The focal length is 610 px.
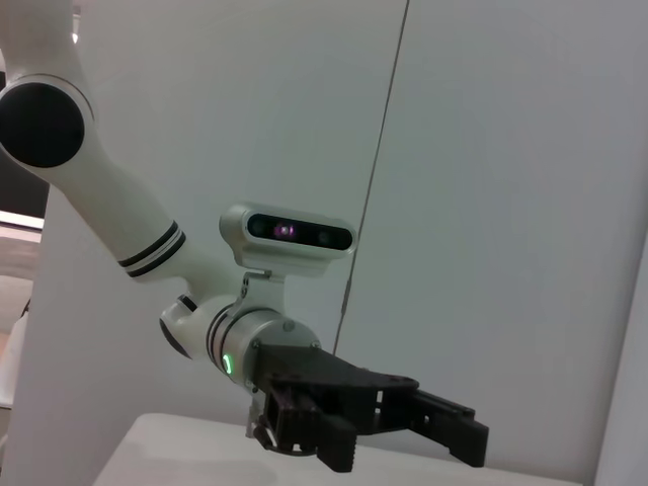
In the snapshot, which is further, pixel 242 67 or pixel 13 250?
pixel 13 250

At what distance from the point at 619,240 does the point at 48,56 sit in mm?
693

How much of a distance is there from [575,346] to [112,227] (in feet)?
2.03

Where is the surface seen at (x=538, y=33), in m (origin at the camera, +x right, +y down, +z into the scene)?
(0.254, -0.259, 0.758)

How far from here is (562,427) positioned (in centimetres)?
81.7

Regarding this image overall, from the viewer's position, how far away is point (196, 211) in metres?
0.74

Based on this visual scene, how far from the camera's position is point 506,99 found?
0.76 metres

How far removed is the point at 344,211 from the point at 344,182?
35mm

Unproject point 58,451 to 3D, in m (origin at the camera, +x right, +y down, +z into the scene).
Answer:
(-0.338, 0.255, 0.767)

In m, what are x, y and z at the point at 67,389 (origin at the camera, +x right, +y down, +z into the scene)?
(-0.323, 0.177, 0.759)

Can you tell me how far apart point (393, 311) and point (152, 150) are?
35.6 centimetres

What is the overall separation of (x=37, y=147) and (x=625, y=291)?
2.347 ft

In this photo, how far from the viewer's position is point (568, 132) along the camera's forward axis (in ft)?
2.55

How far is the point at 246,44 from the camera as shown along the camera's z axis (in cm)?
72.7

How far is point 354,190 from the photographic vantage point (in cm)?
75.8

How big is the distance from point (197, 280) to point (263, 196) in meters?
0.28

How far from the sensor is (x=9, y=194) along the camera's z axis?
4807 millimetres

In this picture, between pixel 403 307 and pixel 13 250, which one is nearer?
pixel 403 307

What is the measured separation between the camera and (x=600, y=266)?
0.80 metres

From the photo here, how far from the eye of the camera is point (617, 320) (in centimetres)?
81.2

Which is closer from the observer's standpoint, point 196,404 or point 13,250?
point 196,404
